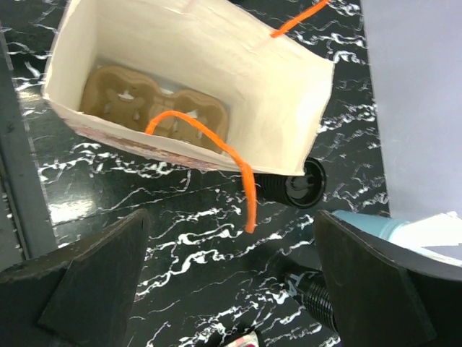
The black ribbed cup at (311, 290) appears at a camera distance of 487 mm.
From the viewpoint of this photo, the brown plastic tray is 437 mm away.
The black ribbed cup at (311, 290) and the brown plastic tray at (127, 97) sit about 440 mm from each other.
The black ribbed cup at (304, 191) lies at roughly 504 mm from the camera.
